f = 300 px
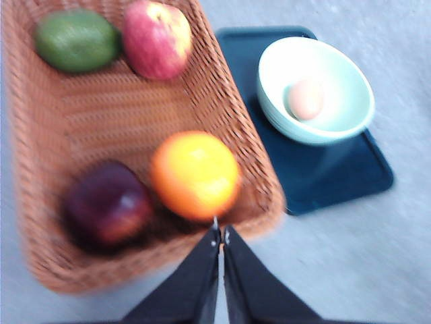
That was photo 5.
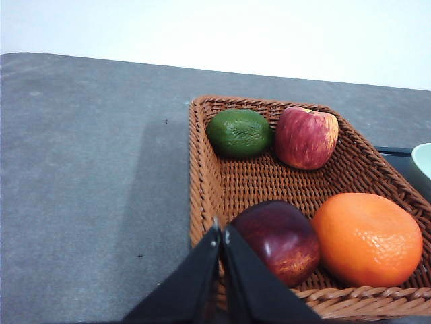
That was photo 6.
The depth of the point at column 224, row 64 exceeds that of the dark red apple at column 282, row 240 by 51.2 cm.
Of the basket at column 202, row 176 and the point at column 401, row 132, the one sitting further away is the point at column 401, row 132.
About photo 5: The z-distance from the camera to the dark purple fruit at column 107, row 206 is 22.2 cm.
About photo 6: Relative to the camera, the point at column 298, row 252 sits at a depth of 19.7 cm.
